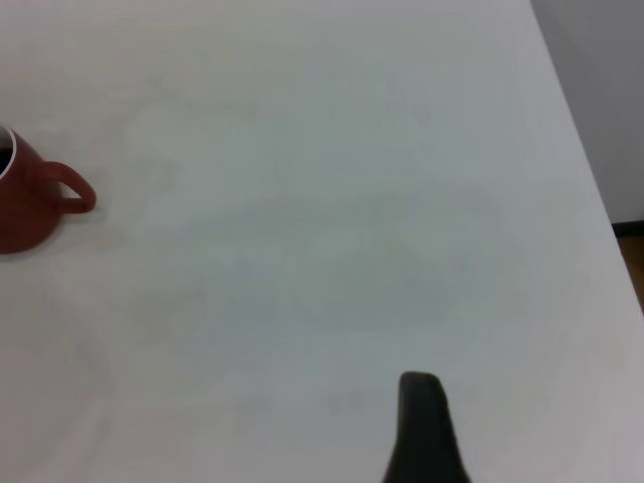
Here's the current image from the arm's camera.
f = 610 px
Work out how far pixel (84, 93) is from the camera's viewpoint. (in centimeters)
approximately 62.6 centimeters
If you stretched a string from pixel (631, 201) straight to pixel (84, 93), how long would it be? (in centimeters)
approximately 103.2 centimeters
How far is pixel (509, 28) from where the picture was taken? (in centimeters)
approximately 67.7 centimeters
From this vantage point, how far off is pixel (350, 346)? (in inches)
approximately 19.6 inches
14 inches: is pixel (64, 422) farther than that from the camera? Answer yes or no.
yes
